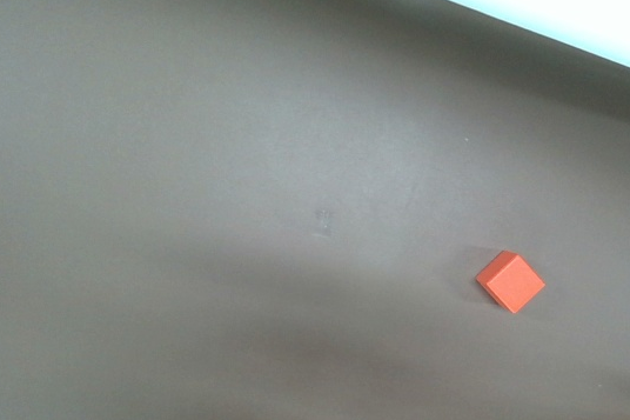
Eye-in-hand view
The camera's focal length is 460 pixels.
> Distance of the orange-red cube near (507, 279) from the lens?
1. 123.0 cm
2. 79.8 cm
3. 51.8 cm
3.
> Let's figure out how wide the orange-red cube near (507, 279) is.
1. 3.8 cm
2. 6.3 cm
2.
